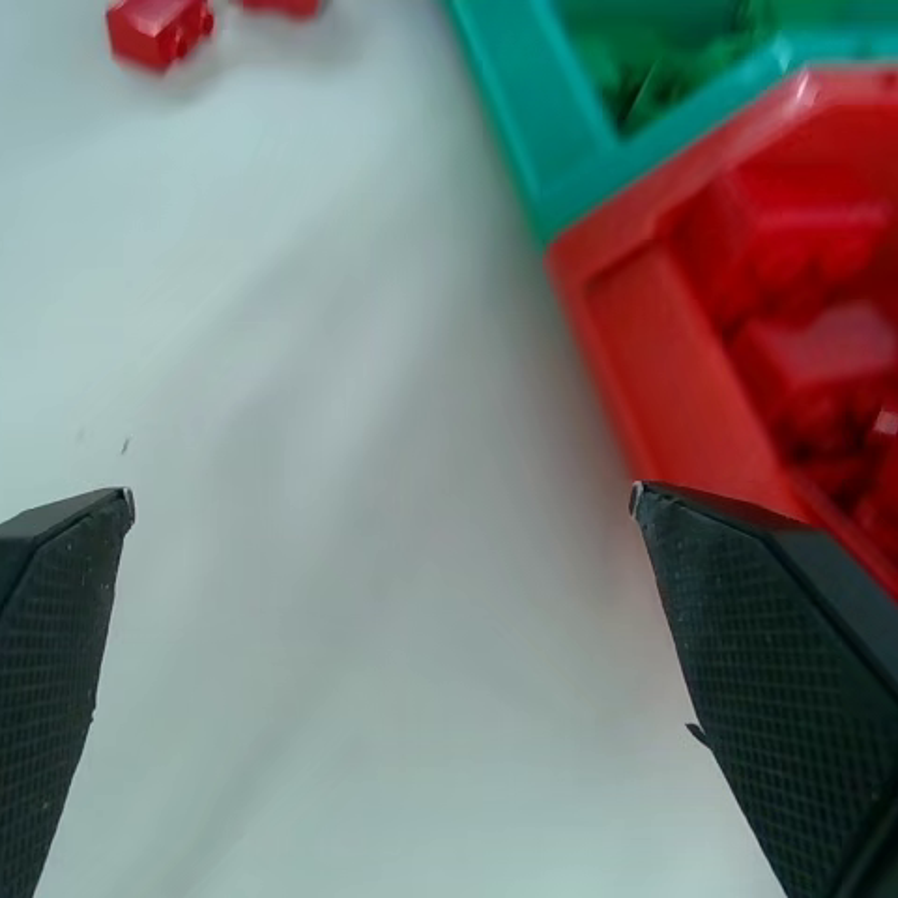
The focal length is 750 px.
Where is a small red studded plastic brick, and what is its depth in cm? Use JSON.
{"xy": [152, 32], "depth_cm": 23.5}
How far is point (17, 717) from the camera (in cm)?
6.7
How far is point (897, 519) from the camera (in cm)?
15.0
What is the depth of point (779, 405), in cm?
15.7
